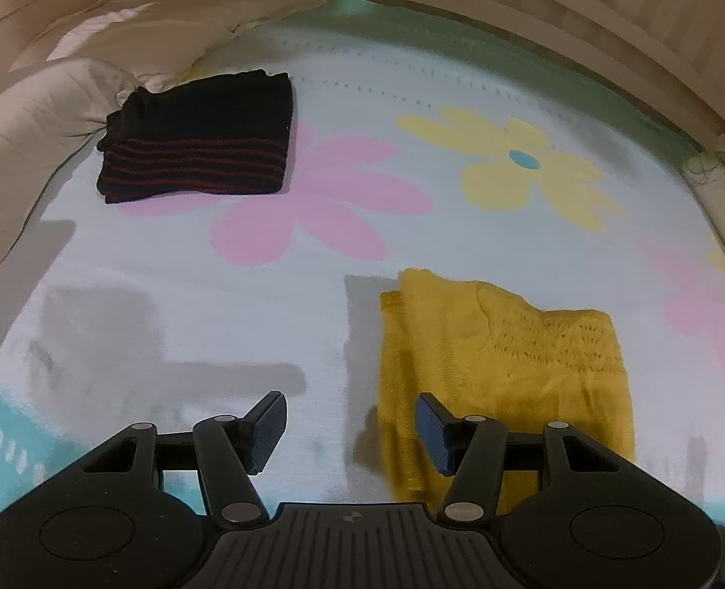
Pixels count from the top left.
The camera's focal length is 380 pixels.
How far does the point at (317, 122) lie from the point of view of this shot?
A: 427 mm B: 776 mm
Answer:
A
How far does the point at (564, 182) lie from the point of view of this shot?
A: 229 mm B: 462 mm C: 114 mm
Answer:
B
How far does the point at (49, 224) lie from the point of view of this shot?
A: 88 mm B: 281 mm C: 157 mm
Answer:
B
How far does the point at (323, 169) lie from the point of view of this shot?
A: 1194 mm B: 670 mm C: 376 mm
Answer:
C
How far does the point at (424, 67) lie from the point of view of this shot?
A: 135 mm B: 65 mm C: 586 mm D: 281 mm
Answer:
C
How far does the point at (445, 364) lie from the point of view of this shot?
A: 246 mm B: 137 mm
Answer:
A
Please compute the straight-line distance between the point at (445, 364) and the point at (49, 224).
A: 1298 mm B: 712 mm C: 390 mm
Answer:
C
